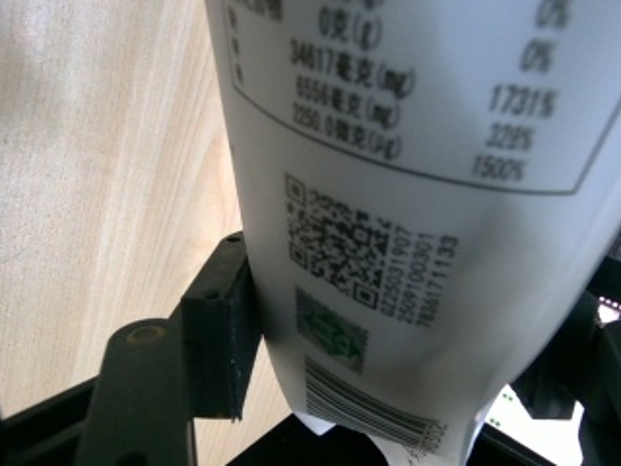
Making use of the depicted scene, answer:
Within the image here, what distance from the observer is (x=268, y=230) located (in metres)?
0.068

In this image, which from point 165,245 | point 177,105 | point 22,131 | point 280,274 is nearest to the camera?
point 280,274

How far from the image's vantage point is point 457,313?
0.061 m

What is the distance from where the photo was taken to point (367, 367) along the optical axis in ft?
0.246

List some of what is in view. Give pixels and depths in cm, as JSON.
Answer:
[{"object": "packet", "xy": [404, 146], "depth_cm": 4.6}]

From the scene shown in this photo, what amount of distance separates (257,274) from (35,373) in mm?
161

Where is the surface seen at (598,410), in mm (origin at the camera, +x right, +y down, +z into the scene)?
(48, 30, 68)

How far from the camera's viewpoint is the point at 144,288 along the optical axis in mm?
219

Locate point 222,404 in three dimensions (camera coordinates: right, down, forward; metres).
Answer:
(-0.016, 0.032, 0.079)

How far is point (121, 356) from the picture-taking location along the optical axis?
0.213 ft

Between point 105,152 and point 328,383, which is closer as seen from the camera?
point 328,383

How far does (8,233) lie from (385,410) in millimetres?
147

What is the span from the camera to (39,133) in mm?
150

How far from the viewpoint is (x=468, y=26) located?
3.7 cm

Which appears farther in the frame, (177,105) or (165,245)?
(165,245)

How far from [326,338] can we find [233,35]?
51mm

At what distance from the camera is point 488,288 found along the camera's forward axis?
0.056 meters

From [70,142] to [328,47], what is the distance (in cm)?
14.8
